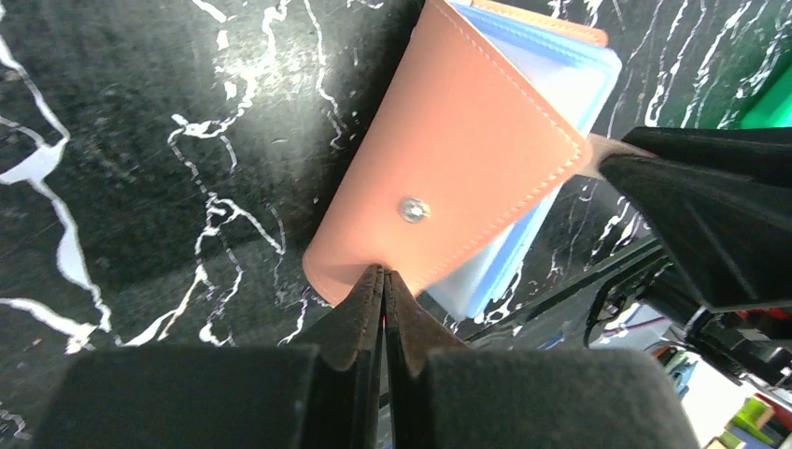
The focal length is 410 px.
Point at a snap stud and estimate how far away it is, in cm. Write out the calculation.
Position in the image: (414, 210)
Endpoints: (400, 210), (430, 210)
Size in the image = 430 - 400 = 30 px
Actual size ≈ 1.0 cm
Depth = focal length · actual size / size in the image = 410 · 1.0 / 30 = 13.7 cm
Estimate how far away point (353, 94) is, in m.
0.148
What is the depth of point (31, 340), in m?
0.132
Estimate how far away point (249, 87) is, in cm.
12.7
